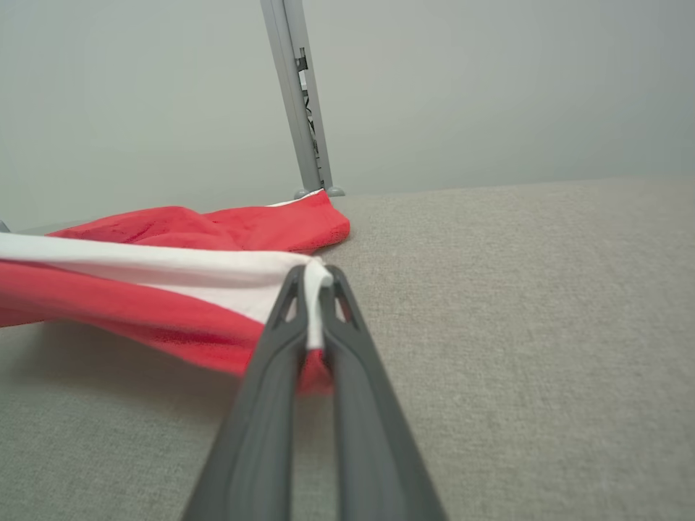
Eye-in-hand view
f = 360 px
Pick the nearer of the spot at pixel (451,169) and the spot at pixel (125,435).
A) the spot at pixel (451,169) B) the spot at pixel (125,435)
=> B
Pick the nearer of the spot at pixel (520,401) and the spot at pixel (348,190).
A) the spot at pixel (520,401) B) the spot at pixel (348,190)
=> A
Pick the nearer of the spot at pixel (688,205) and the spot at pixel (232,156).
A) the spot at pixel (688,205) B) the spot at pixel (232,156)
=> A
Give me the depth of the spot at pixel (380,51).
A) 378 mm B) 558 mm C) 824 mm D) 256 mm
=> B
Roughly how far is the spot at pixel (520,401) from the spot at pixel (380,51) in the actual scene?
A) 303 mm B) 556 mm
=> B
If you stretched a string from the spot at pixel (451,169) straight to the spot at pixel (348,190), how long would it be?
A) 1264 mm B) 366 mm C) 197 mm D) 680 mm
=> C
